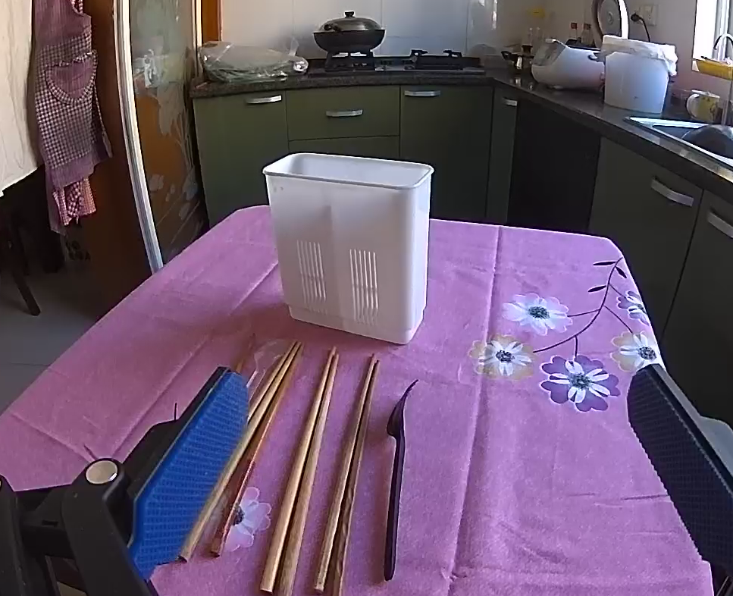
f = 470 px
distance the pink cloth at (474, 504) and the surface at (444, 415)
Tell me briefly.
Looks like 9 centimetres.

So is the surface at (254, 54) further from the camera than 73 centimetres, would you say? Answer yes or no.
Yes.

I need to know which is nearer the camera, the pink cloth at (474, 504) or the surface at (44, 103). Tell me briefly.
That would be the pink cloth at (474, 504).

Could you tell me how far apart the holder at (353, 246) and the apron at (69, 79) really are? Tell me briefly.
Just about 127 centimetres.

How far back from the lens is the fork at (395, 474)? Tell me briefly.
The depth is 31 centimetres.

Between the surface at (628, 293) and the apron at (69, 79), which is at greater depth? Tell me briefly.
The apron at (69, 79) is deeper.

Which one's further back, the chopsticks at (300, 466) or the holder at (353, 246)? Tell me briefly.
The holder is deeper.

